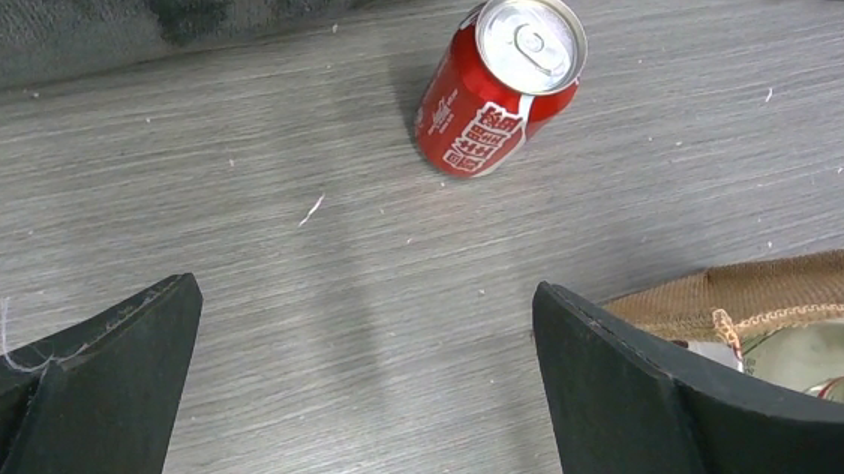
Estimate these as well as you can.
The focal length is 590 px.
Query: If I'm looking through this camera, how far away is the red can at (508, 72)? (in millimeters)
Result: Approx. 263 mm.
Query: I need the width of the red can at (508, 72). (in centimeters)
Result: Approx. 5.9 cm.
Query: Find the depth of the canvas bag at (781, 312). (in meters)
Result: Approx. 0.219 m.
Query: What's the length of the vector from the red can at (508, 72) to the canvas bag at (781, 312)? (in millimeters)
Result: Approx. 144 mm.
